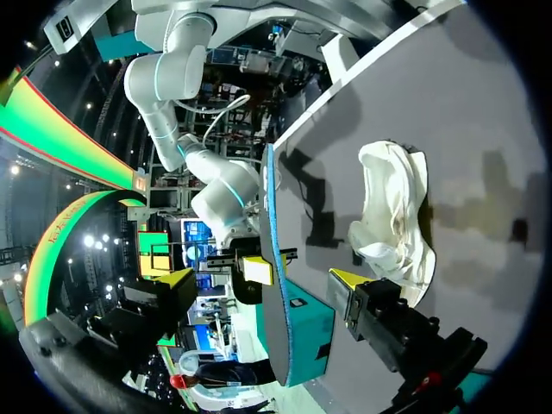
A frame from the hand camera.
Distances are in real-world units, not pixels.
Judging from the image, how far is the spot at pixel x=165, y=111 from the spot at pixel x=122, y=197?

~6.099 metres

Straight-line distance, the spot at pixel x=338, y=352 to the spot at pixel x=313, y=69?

Somewhere around 2.322 metres.

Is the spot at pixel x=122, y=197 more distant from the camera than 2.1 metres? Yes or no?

yes

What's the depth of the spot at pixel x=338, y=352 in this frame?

It's roughly 0.381 metres from the lens.

